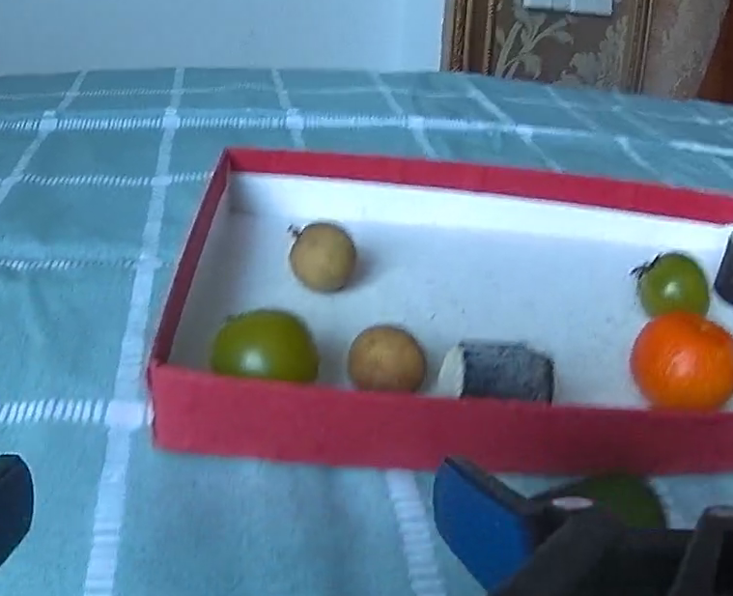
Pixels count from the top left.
Prompt: What is the depth value of the surface at (635, 209)? Give it in cm.
Response: 38.3 centimetres

Prompt: If I'm looking through this camera, how far away is the surface at (345, 540)? Give it in cm.
Response: 19.8 centimetres

Prompt: What's farther from the viewpoint: the surface at (701, 233) or the surface at (110, 453)?
Response: the surface at (701, 233)

Prompt: How far from the camera would you say the surface at (232, 170) is? Give it in cm.
Response: 35.8 centimetres

